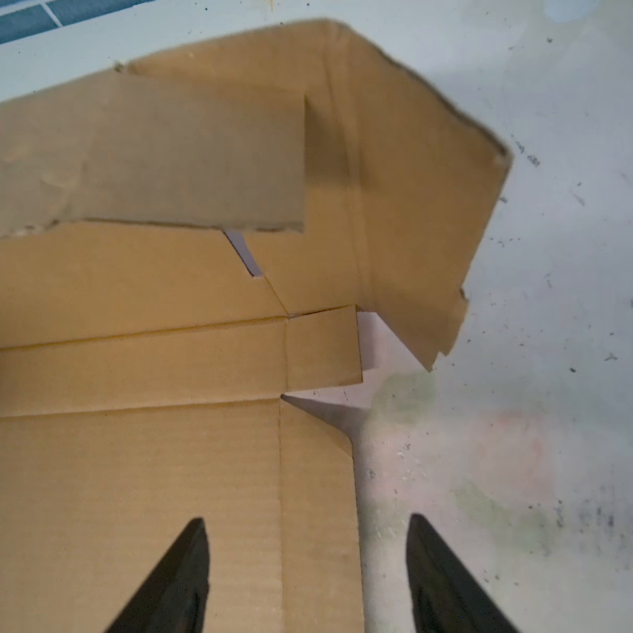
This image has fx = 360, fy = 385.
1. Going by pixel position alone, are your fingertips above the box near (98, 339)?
no
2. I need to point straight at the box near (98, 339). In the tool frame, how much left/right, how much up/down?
14.6 cm to the left, 3.4 cm down
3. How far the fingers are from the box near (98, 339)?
around 22.6 cm
